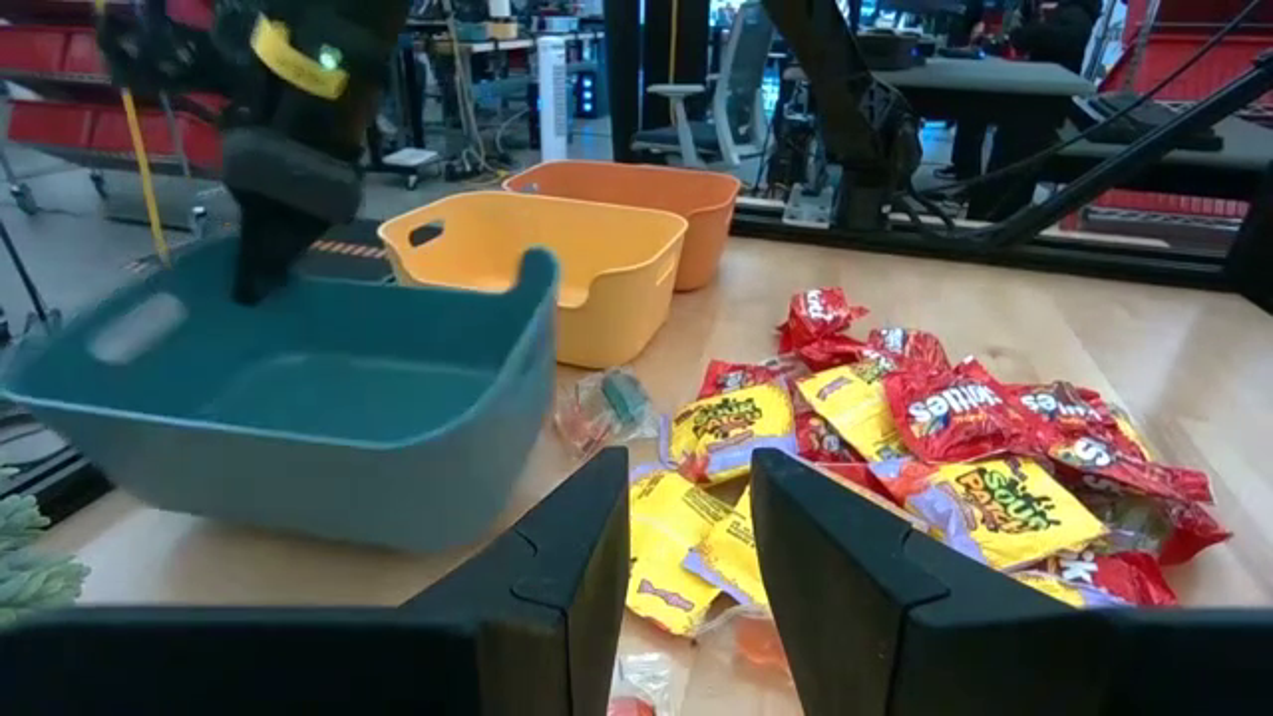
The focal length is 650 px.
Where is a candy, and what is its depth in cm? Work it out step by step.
Pixel: (740, 420)
Opposite edges: (664, 453), (792, 419)
Size in the image = √((792 - 664)² + (453 - 419)²) = 132 px
Real size ≈ 7.2 cm
Distance from the camera = focal length × real size / size in the image = 650 × 7.2 / 132 = 35.5 cm
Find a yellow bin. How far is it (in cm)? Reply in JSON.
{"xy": [458, 241], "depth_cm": 54.0}
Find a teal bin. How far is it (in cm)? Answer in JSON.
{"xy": [325, 414], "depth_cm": 35.9}
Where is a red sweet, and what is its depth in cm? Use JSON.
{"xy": [961, 416], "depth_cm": 31.4}
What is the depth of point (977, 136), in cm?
108.4
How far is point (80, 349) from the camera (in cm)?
27.9
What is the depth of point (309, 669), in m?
0.036
